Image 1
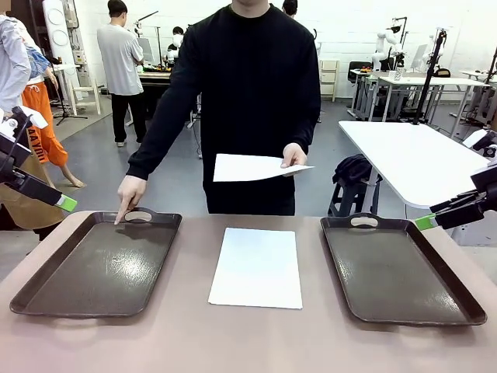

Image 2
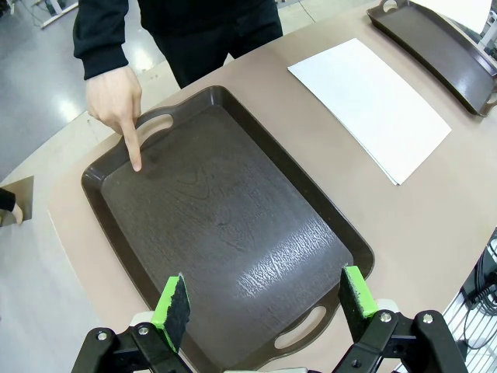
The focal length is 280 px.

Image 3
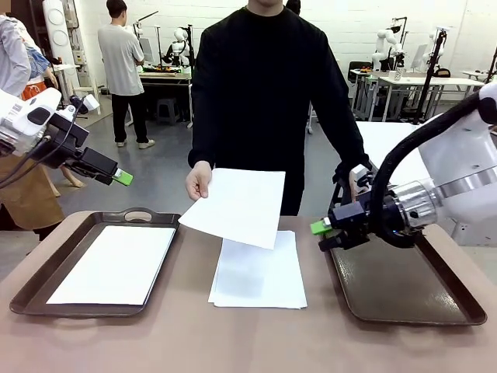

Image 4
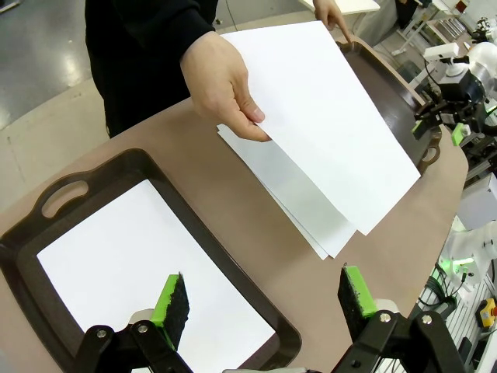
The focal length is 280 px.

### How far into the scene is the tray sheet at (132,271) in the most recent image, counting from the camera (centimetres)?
35.1 centimetres.

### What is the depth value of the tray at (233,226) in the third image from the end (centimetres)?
39.5 centimetres.

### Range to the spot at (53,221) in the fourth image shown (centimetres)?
33.9 centimetres.

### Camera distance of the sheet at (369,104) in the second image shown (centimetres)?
47.9 centimetres.

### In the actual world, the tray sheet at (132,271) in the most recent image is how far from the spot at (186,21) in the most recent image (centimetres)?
32.2 centimetres.

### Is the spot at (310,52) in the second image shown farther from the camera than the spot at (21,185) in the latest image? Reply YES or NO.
NO.

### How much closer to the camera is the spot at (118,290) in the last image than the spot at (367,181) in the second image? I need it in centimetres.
9.1 centimetres.

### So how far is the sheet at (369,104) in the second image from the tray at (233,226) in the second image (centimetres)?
34.0 centimetres.

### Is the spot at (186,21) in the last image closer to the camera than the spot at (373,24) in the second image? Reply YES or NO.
YES.

